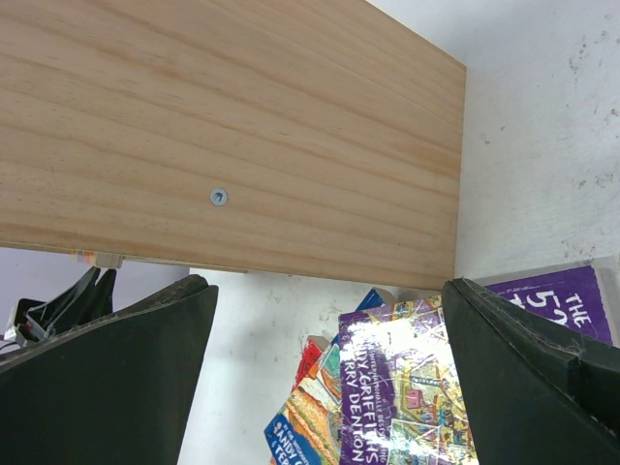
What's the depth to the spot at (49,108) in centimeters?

About 19 centimetres from the camera.

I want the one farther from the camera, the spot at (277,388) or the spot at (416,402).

Probably the spot at (277,388).

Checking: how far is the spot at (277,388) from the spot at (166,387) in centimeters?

45 centimetres or so.

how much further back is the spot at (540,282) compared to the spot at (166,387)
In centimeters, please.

Just about 14 centimetres.

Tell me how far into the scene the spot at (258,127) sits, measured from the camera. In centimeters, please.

About 25 centimetres from the camera.

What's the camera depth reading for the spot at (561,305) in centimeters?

Approximately 24 centimetres.

